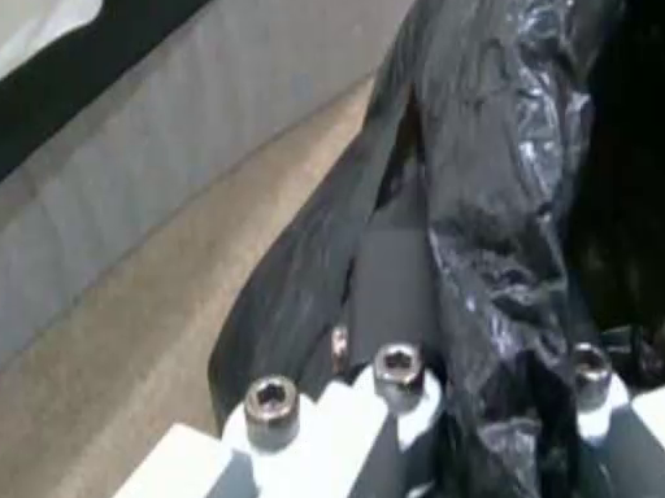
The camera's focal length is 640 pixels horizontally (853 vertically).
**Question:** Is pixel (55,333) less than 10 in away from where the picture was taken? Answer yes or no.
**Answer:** No.

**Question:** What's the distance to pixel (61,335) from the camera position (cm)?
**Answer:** 61.0 cm.

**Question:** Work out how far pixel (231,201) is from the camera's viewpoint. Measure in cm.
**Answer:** 69.5 cm.

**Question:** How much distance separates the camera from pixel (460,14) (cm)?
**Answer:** 13.0 cm.

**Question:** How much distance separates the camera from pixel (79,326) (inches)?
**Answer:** 24.2 in.

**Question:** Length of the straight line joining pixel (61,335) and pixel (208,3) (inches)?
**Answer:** 10.5 in.

